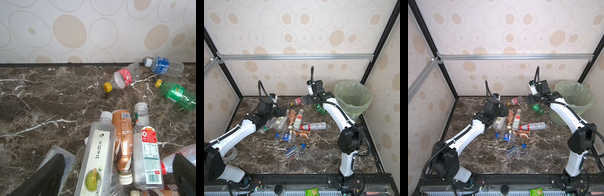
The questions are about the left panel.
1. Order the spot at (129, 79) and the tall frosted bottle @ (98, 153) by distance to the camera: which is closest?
The tall frosted bottle @ (98, 153) is closer to the camera.
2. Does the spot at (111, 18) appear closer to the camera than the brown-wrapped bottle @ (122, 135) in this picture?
no
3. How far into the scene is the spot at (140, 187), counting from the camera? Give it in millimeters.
Maybe 227 millimeters.
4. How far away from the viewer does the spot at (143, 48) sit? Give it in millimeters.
I'd say 455 millimeters.
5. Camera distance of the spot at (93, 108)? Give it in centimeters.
Its depth is about 36.3 centimeters.
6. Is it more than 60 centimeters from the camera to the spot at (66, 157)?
no
